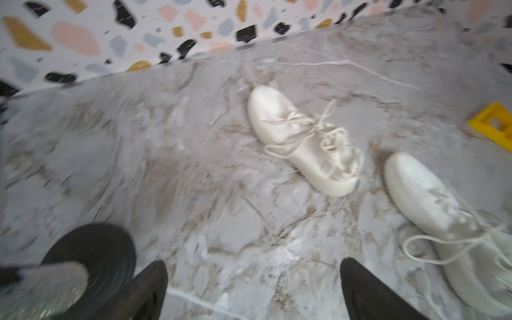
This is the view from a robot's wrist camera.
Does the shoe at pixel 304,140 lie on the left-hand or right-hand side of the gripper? Right
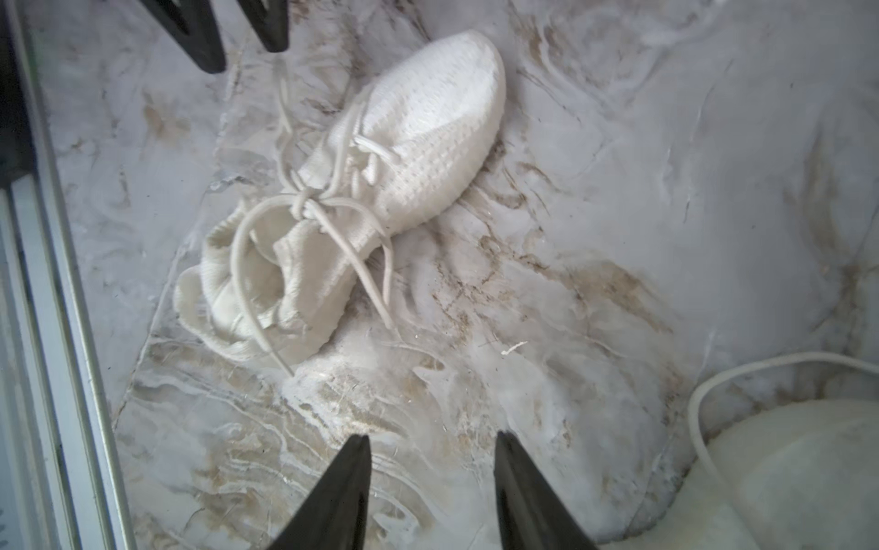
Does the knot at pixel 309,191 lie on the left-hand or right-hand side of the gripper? Left
